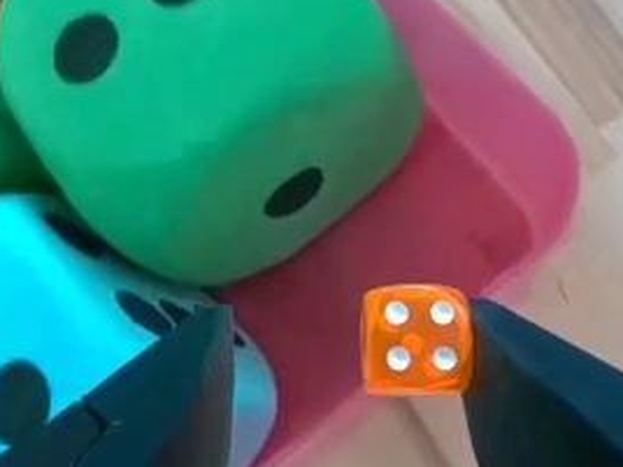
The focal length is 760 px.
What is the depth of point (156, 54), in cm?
16.1
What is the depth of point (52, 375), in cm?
15.2
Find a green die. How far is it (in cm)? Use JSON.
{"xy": [208, 80], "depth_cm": 15.6}
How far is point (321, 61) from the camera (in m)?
0.15
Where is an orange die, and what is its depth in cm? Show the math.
Location: (414, 324)
Edges: (418, 284), (418, 393)
Span in the image = 393 - 284 = 109 px
Physical span ≈ 1.5 cm
Depth = focal length * physical span / span in the image = 760 * 1.5 / 109 = 10.5 cm
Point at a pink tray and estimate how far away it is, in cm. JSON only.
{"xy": [461, 221], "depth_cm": 21.2}
